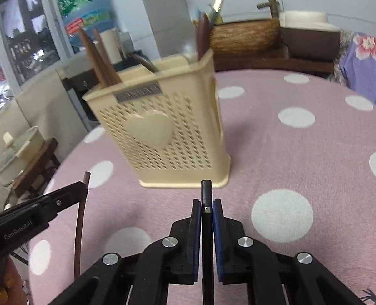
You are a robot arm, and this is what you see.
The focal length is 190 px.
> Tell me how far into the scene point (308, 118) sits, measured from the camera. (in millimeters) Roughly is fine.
About 296 mm
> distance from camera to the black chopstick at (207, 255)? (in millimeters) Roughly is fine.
About 107 mm
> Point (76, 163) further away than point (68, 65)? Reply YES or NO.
NO
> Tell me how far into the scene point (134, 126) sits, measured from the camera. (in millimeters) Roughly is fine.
About 201 mm
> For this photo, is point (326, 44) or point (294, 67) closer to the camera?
Point (326, 44)
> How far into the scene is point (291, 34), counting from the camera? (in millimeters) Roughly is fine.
About 504 mm
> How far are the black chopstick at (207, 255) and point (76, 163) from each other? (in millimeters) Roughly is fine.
About 418 mm
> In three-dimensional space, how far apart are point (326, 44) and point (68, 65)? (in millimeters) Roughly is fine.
About 1175 mm
